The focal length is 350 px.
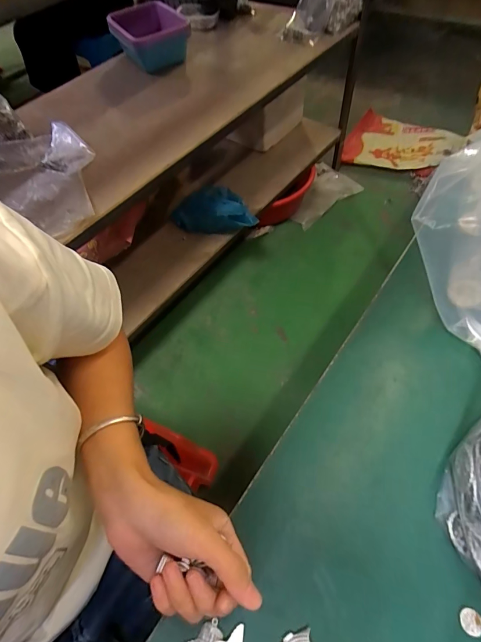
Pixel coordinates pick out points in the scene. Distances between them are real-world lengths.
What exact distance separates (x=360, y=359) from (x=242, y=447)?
670 millimetres

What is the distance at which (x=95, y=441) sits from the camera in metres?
0.294

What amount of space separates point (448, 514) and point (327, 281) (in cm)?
107.4

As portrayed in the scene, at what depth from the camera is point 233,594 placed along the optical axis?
245 millimetres

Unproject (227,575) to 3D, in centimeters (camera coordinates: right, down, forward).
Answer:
(-1.0, 16.8, 24.5)

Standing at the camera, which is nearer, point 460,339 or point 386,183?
point 460,339

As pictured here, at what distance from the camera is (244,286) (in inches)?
52.65

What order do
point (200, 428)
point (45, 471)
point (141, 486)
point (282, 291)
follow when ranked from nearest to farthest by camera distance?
1. point (45, 471)
2. point (141, 486)
3. point (200, 428)
4. point (282, 291)

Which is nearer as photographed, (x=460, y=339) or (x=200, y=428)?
(x=460, y=339)

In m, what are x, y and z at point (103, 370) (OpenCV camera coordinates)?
(-0.131, 0.046, 0.330)

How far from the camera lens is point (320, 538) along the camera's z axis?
0.313m

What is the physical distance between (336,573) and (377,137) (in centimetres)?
175.1

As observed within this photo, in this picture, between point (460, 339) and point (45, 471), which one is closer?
point (45, 471)

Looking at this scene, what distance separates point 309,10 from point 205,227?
2.433ft

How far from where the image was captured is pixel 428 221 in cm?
33.4

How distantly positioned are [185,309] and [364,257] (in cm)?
70.1

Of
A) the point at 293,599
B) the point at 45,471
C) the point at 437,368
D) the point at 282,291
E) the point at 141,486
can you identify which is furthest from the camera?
the point at 282,291

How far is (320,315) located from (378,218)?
49.0 centimetres

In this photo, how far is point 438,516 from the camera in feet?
1.026

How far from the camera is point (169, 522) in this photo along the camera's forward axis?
9.89 inches

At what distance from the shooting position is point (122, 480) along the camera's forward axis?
26.6 cm

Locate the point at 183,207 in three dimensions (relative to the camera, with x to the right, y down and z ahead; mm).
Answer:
(-189, -378, 1124)

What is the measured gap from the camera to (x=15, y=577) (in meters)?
0.213
